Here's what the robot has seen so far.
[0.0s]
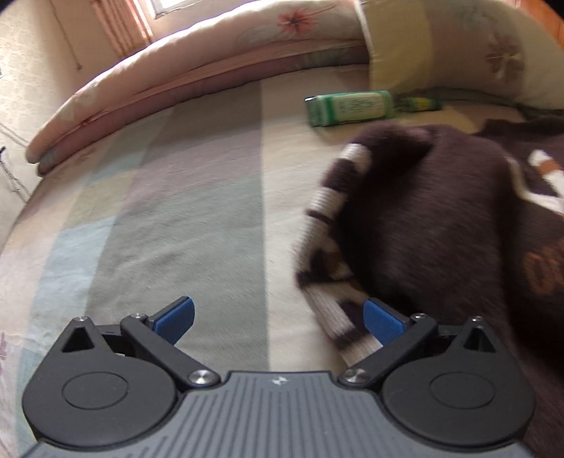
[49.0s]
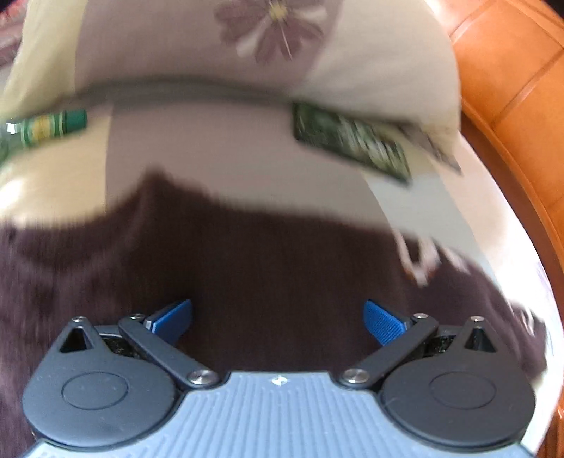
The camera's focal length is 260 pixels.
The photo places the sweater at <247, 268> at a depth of 14.6 centimetres.
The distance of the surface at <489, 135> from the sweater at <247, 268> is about 67.1 centimetres.
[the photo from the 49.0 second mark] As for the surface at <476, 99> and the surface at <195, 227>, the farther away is the surface at <476, 99>.
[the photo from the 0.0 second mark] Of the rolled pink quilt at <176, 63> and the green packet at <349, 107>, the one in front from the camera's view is the green packet.
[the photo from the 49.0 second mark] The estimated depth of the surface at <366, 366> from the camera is 6.5 centimetres.
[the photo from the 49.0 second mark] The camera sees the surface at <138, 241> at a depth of 12.7 centimetres.
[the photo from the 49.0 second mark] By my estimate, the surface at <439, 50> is 24.6 centimetres from the camera.
